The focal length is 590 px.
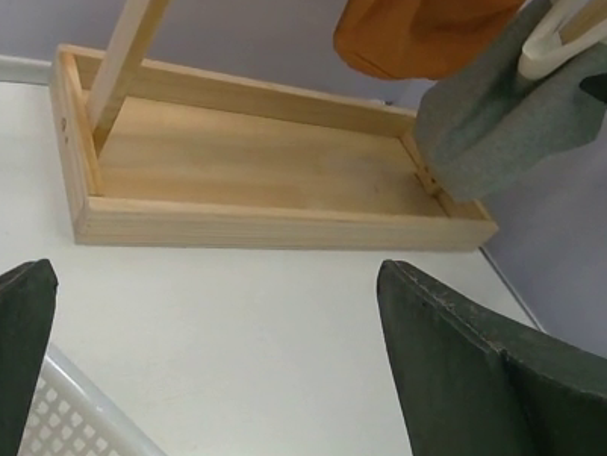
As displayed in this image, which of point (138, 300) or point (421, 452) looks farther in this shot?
point (138, 300)

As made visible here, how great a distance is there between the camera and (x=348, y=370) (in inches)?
23.45

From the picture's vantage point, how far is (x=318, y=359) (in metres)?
0.583

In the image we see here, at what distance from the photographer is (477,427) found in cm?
9.6

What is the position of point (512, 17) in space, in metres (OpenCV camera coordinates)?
(0.227, -0.231, 0.665)

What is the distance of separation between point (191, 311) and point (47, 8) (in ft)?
1.193

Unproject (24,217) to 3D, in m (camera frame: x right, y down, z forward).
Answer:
(-0.248, -0.009, 0.505)

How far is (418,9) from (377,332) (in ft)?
1.118

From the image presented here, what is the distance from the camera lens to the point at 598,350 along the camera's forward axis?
83.4cm

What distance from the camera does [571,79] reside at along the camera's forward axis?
2.130ft

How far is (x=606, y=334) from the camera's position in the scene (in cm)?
82.7

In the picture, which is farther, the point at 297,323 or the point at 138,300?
the point at 297,323

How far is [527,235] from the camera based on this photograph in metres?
0.903

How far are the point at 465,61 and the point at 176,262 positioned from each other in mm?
398

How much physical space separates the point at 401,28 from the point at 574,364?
1.893 ft

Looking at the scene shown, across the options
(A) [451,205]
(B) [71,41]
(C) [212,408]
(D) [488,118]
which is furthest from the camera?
(A) [451,205]

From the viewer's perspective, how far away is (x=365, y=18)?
59.5cm

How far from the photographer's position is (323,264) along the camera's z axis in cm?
67.7

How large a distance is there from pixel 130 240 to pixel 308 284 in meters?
0.201

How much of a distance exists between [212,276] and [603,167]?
1.831 ft

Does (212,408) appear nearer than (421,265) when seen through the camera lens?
Yes

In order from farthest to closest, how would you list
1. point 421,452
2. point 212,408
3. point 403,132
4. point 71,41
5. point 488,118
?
point 403,132, point 488,118, point 71,41, point 212,408, point 421,452

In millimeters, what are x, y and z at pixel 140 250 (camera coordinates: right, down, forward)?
(-155, 22, 550)
